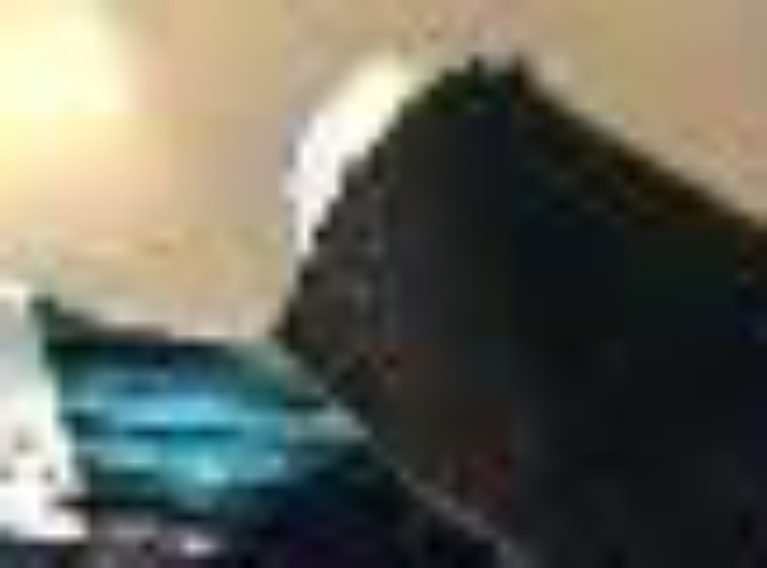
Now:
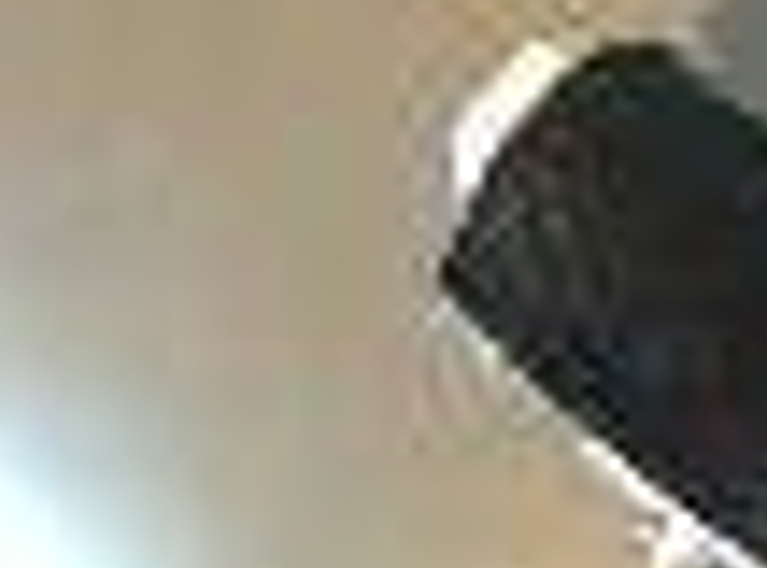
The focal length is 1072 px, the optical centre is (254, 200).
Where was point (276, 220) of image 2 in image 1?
out of view
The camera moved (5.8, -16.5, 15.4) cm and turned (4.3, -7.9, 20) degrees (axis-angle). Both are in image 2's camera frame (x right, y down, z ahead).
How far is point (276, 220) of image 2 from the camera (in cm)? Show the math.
In image 1: out of view, so can't triangulate
Estimated depth ≈ 13.7 cm
